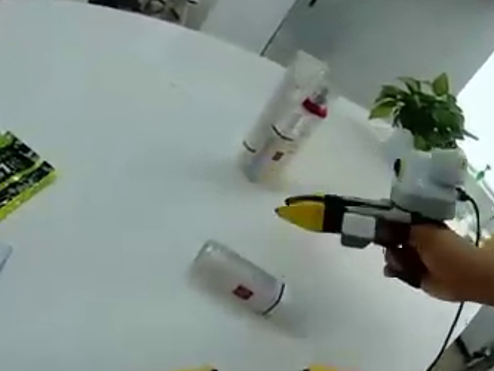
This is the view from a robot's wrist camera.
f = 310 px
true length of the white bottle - 84 mm
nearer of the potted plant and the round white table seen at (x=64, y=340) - the round white table
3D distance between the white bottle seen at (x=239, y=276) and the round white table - 154 mm
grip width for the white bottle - 33 mm
